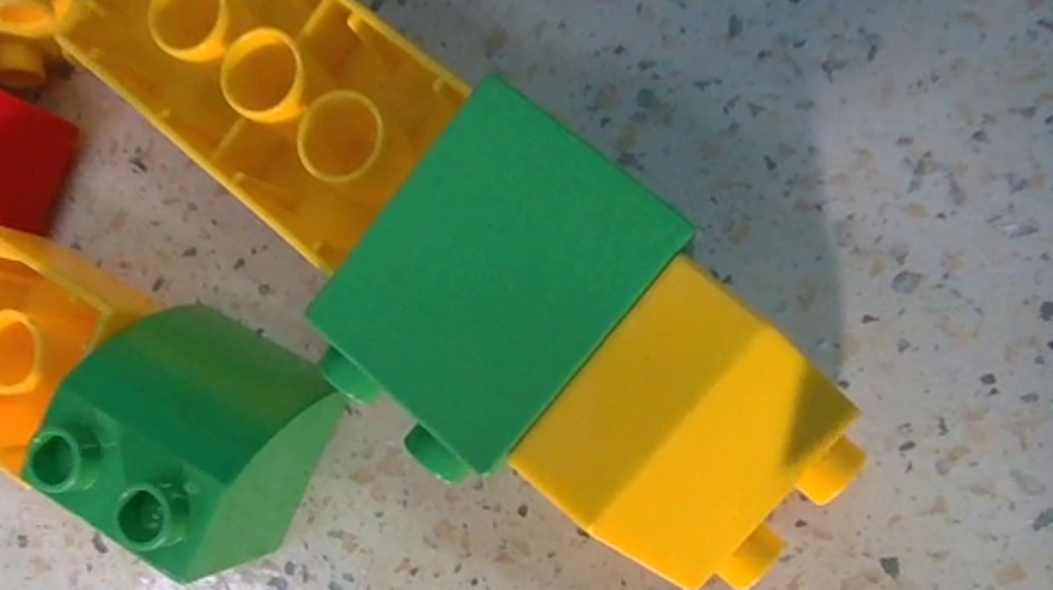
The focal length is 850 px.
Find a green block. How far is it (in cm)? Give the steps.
Location: (183, 439)
Opposite edges: (70, 376), (298, 502)
Size in pixels = √((298 − 70)² + (502 − 376)²) = 260 px
Physical size ≈ 3.9 cm
Distance = focal length × physical size ÷ size in pixels = 850 × 3.9 ÷ 260 = 12.8 cm
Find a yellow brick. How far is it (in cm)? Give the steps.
Location: (695, 417)
Opposite edges: (613, 545), (787, 339)
Size in pixels = √((787 − 613)² + (545 − 339)²) = 270 px
Physical size ≈ 3.1 cm
Distance = focal length × physical size ÷ size in pixels = 850 × 3.1 ÷ 270 = 9.8 cm
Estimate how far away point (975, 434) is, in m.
0.116
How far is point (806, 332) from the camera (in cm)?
12.1
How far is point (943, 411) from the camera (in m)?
0.117
